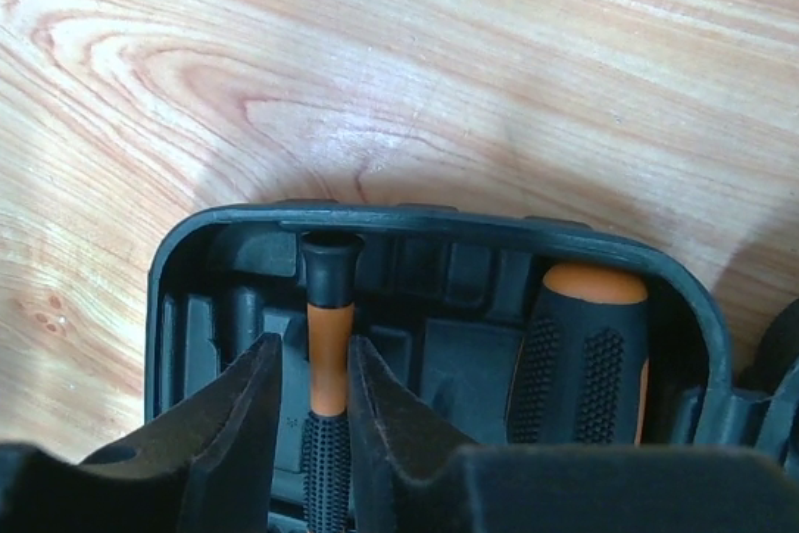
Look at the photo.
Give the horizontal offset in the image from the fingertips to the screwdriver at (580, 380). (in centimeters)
6.2 cm right
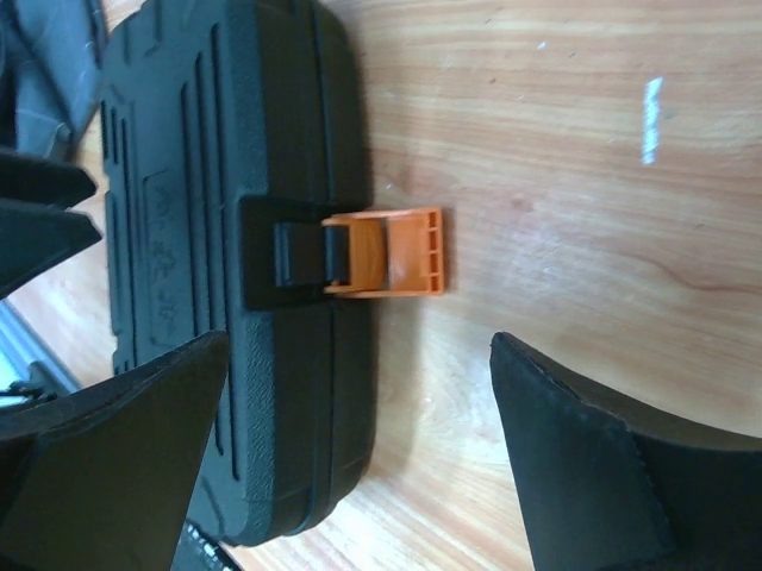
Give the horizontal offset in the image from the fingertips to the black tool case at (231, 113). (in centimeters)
4.7 cm left
